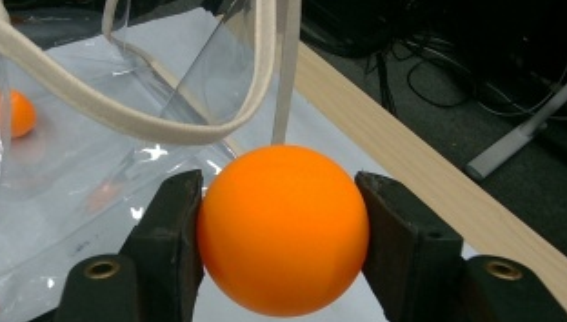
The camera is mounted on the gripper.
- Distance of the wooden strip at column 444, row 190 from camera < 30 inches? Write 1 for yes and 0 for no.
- 1
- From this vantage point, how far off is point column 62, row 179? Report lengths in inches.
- It's roughly 12.2 inches from the lens.
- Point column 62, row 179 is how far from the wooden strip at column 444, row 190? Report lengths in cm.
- The distance is about 36.8 centimeters.
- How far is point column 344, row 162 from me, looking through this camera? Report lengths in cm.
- Somewhere near 39.2 centimeters.
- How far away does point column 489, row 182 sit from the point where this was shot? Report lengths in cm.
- 136.8 centimeters from the camera.
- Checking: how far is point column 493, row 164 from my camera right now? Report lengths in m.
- Approximately 1.386 meters.
